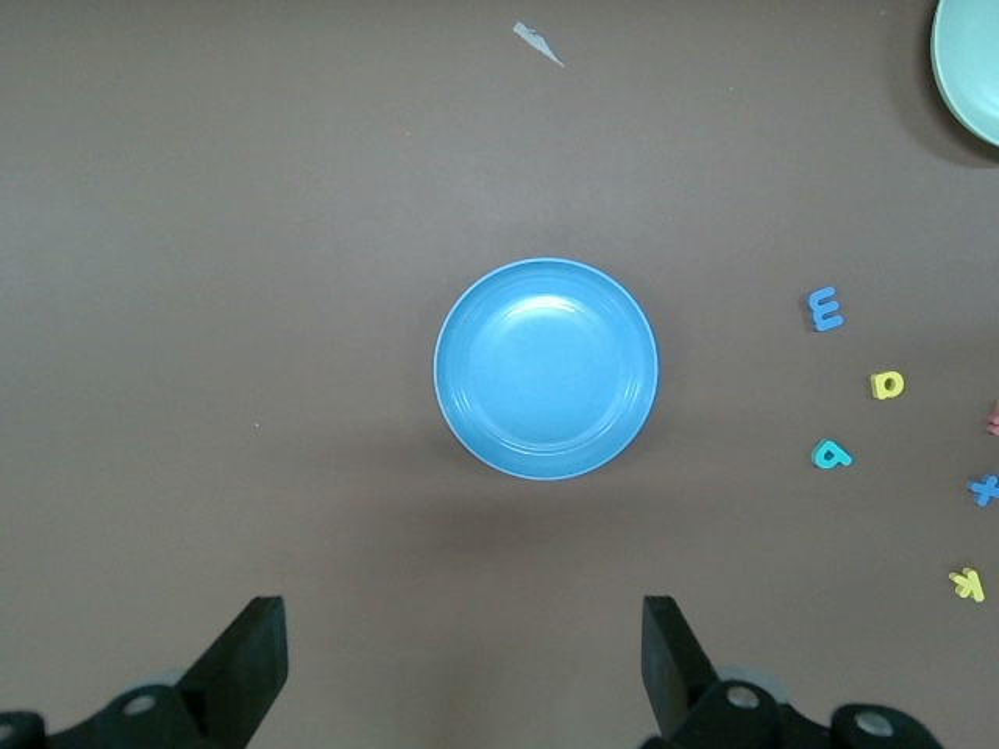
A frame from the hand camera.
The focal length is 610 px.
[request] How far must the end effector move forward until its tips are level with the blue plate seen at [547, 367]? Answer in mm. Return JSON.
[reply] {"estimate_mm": 396}
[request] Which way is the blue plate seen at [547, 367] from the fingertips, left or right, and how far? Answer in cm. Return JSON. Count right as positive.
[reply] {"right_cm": 4.9}
